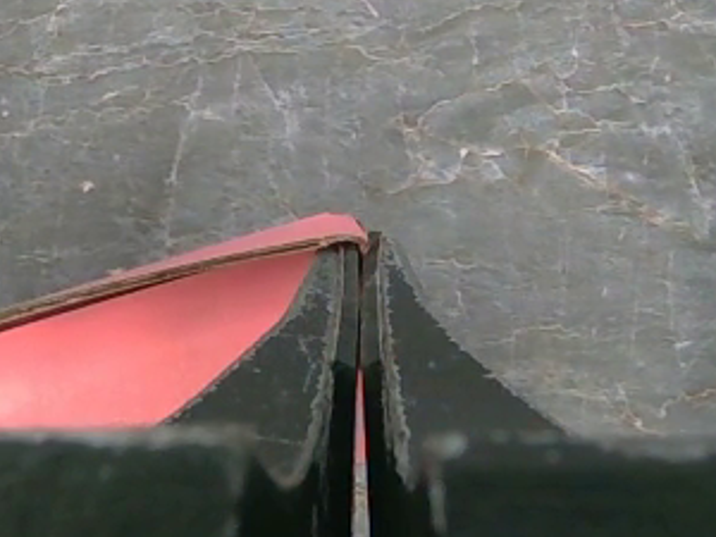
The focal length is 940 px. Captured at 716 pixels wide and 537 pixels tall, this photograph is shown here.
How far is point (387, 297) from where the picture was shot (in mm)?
118

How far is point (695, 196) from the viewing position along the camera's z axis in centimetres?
24.0

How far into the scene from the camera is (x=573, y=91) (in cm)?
25.0

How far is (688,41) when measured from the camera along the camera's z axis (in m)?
0.253

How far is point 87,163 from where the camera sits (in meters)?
0.250

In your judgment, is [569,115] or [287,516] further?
[569,115]

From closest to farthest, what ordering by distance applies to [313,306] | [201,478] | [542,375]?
[201,478] → [313,306] → [542,375]

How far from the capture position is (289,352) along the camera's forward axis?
101mm

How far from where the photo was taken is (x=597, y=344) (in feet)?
0.755

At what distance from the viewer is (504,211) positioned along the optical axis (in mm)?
241

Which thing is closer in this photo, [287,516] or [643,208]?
[287,516]

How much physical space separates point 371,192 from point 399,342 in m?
0.144

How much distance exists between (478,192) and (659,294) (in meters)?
0.052

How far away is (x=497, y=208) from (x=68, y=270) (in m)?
0.111

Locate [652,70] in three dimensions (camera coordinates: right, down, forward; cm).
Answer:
(8.1, -5.4, 25.1)

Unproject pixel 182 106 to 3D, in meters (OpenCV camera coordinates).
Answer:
(-0.048, -0.045, 0.254)

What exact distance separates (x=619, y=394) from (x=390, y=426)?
0.156 meters

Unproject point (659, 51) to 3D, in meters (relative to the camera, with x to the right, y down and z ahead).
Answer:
(0.084, -0.060, 0.252)

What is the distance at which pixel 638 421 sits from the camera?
0.736ft

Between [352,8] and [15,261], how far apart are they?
0.114 m

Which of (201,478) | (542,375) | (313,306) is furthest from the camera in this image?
(542,375)

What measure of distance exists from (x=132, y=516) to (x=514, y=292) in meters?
0.206

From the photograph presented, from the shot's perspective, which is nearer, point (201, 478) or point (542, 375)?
point (201, 478)
